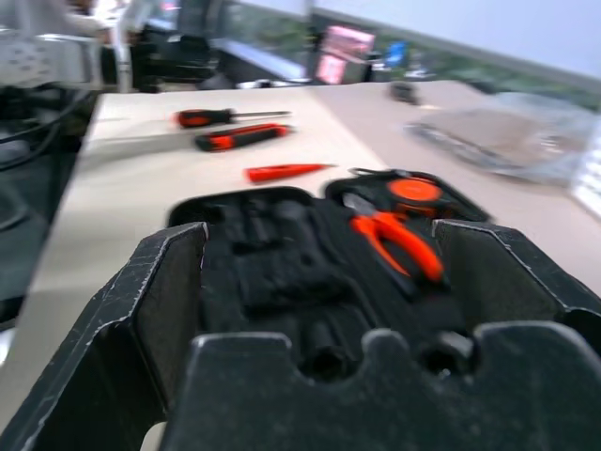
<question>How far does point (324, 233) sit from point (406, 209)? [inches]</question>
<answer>3.5 inches</answer>
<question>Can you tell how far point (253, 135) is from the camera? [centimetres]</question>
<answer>53.9 centimetres</answer>
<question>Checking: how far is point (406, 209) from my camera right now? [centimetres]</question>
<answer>36.0 centimetres</answer>
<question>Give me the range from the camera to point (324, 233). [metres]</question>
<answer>0.331 metres</answer>
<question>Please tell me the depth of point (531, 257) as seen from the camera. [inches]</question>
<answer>2.6 inches</answer>
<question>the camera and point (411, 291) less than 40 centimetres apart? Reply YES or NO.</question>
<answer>YES</answer>
